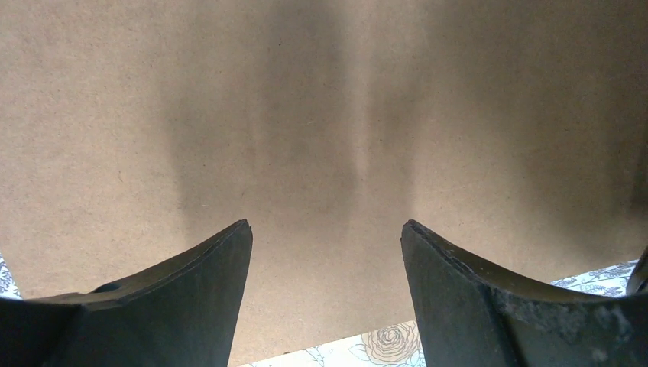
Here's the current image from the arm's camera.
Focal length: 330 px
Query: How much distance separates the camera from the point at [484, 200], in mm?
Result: 191 millimeters
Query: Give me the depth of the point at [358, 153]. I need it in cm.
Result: 17.7 centimeters
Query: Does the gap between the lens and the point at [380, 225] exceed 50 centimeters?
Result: No
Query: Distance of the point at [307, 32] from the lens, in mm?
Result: 161 millimeters
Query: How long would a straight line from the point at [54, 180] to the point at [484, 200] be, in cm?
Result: 22.9 centimeters
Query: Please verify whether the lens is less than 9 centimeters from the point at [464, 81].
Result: No
